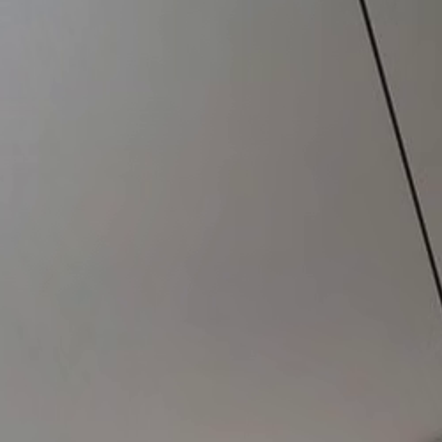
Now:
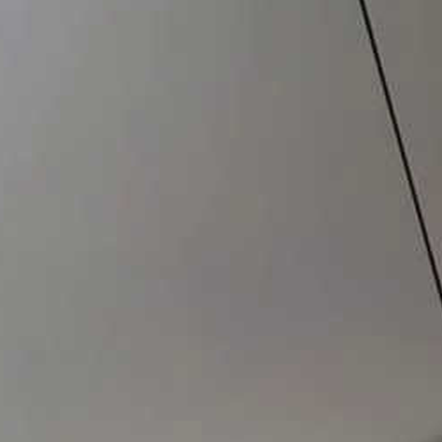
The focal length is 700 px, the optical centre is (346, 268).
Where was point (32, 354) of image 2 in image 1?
[31, 354]
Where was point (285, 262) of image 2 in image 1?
[285, 261]
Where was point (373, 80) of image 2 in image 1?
[374, 79]
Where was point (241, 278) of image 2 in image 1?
[240, 277]
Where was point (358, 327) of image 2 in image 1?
[357, 327]
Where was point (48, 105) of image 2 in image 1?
[47, 104]
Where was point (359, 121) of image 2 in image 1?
[359, 120]
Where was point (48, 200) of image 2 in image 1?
[47, 200]
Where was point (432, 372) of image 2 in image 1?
[431, 371]
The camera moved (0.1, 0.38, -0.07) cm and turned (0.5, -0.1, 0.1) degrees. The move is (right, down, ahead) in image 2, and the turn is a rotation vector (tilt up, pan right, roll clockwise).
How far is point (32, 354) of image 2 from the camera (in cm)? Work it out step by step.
In image 1: (31, 354)
Lens distortion: small
Corrected for the turn = (31, 354) rotated by (-0.5, 0.1, -0.1) degrees = (32, 361)
Disparity in y = 361 - 354 = 7 px, too small to triangulate
Estimated depth ~ 43.9 cm
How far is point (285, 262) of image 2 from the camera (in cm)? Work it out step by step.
In image 1: (285, 261)
Lens distortion: small
Corrected for the turn = (285, 261) rotated by (-0.5, 0.1, -0.1) degrees = (286, 267)
Disparity in y = 267 - 262 = 5 px, too small to triangulate
Estimated depth ~ 50.9 cm
